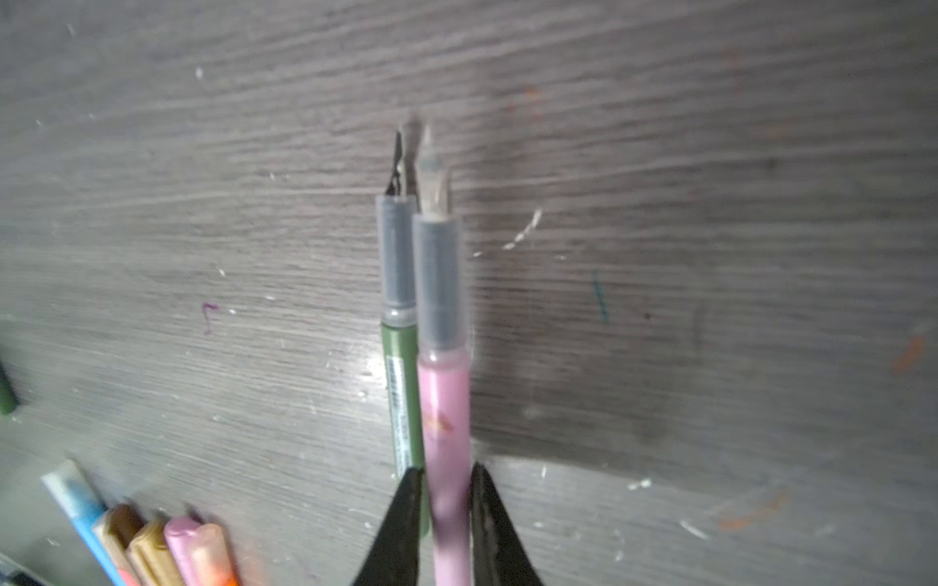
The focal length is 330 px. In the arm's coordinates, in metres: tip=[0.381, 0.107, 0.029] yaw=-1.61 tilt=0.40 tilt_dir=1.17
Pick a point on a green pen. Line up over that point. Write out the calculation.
Green pen: at (403, 396)
Going straight down, the gripper lands at: (446, 483)
Error right in the picture: about -0.013 m
Error up in the picture: about 0.024 m
Picture right, in the arm's axes = (cos(yaw), sin(yaw)) = (cos(-1.61), sin(-1.61)) = (-0.039, -0.999)
Picture up, in the arm's axes = (-sin(yaw), cos(yaw)) = (0.999, -0.039)
Move = error right * picture right + error up * picture up = -0.013 * (-0.039, -0.999) + 0.024 * (0.999, -0.039) = (0.024, 0.012) m
Goal = tip + move = (0.381, 0.107) + (0.024, 0.012) = (0.405, 0.119) m
Distance to move = sqrt(0.024^2 + 0.012^2) = 0.027 m
Already lined up (within 0.02 m)? 0.027 >= 0.02, so no
